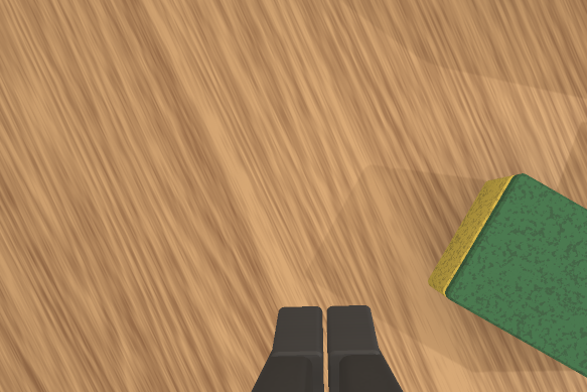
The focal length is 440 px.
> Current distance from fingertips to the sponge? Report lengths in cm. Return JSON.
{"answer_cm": 11.3}
